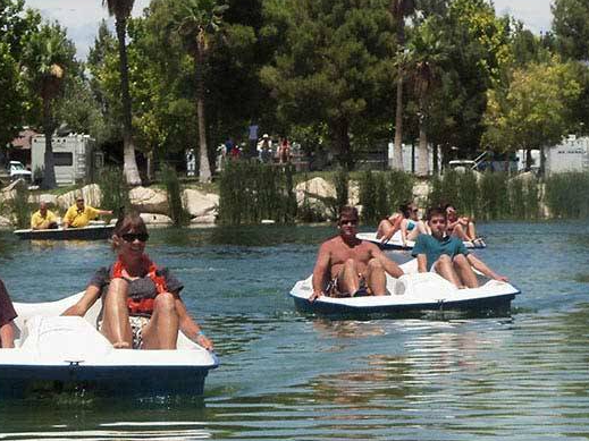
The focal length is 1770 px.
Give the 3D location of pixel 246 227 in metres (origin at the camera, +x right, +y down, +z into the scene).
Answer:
(-1.76, 0.25, 65.12)

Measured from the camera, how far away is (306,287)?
2527 centimetres

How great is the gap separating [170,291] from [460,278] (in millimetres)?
9956

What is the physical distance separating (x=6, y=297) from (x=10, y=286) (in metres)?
19.7

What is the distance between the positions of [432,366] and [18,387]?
578 centimetres

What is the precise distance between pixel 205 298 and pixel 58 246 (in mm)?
22601

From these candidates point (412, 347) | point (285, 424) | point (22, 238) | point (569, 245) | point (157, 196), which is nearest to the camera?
point (285, 424)

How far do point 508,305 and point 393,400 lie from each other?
34.6 ft

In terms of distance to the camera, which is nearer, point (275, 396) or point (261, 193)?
point (275, 396)

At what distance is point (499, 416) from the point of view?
1471cm

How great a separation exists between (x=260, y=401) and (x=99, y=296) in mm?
1787

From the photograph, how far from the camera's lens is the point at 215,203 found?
69329 millimetres

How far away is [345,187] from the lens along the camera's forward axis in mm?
68417

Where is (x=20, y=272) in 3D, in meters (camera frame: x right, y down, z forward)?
(-6.11, 1.17, 39.30)

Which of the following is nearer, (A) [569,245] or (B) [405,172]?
(A) [569,245]

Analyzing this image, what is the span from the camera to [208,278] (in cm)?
3614

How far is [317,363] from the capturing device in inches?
768

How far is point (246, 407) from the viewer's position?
1551 centimetres

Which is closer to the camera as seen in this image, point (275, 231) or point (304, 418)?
point (304, 418)

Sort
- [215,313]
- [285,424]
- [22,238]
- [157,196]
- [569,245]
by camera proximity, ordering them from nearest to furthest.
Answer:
[285,424] → [215,313] → [569,245] → [22,238] → [157,196]

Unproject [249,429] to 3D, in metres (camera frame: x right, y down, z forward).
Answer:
(-0.36, 1.65, 14.07)

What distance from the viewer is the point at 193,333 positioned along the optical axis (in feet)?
52.0

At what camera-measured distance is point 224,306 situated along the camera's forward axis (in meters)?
28.6
